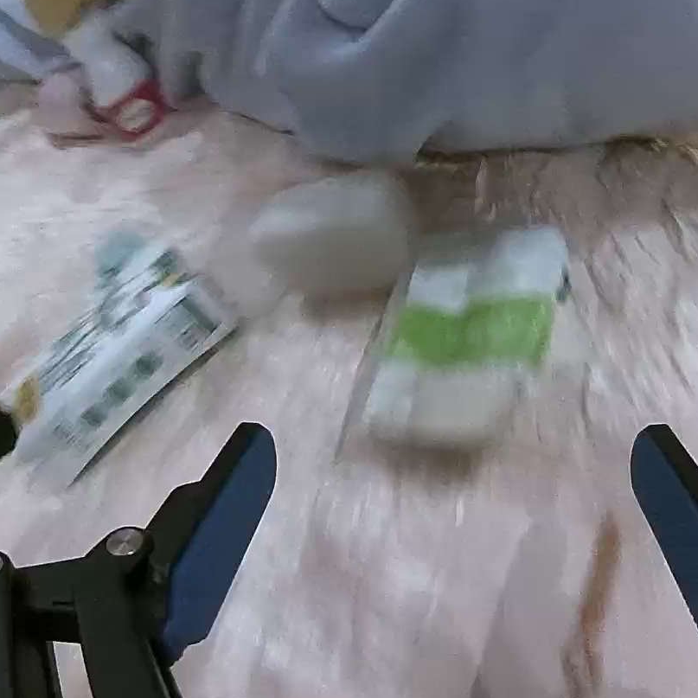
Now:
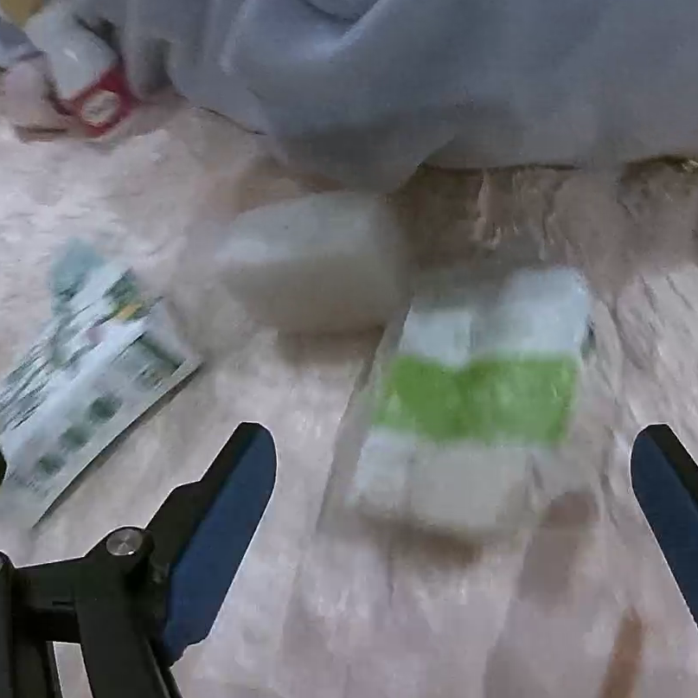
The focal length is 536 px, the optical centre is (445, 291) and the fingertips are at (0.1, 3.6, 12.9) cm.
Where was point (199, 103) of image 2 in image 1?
[230, 108]
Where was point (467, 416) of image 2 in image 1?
[463, 350]
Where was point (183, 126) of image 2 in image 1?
[216, 129]
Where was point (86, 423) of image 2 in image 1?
[130, 378]
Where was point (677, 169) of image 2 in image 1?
[646, 149]
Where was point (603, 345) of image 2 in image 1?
[579, 293]
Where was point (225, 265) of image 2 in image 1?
[258, 239]
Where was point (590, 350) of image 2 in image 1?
[565, 294]
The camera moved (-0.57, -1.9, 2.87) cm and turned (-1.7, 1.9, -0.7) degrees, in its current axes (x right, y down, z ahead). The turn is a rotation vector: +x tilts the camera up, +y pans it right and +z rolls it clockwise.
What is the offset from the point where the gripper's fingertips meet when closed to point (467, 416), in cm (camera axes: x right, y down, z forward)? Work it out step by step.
Same point in image 1: (463, 350)
Lens distortion: small
Without the rotation = (463, 350) rotated by (1.7, -1.9, 0.7) degrees = (445, 334)
Parallax in y = 334 - 416 = -82 px
Pixels from centre = 334 - 291 = 43 px
Depth = (focal length · move down - pixels from centre · move ahead) / parallax = (536 · (-1.9) - 43 · 2.87) / (-82) = (-1018.4 - 123.41) / (-82) = -1141.81 / (-82) = 13.9 cm
Right of the camera = (x - centre x) · depth / focal length = (467 - 445) · 13.9 / 536 = 0.6 cm
Down from the camera = (y - centre y) · depth / focal length = (416 - 291) · 13.9 / 536 = 3.2 cm
From the fingertips = (right, down, depth) - fingertips = (0.6, 3.2, 13.9) - (0.1, 3.6, 12.9) = (0.5, -0.4, 1.0) cm
Between the fingers? maybe
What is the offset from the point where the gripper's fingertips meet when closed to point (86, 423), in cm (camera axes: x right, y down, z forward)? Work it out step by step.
Same point in image 1: (130, 378)
Lens distortion: too large to triangulate
Depth by eye ≈ 15.9 cm
Right of the camera ≈ -13.1 cm
Down from the camera ≈ 4.8 cm
From the fingertips = (right, down, depth) - fingertips = (-13.1, 4.8, 15.9) - (0.1, 3.6, 12.9) = (-13.2, 1.2, 3.0) cm
Between the fingers? no
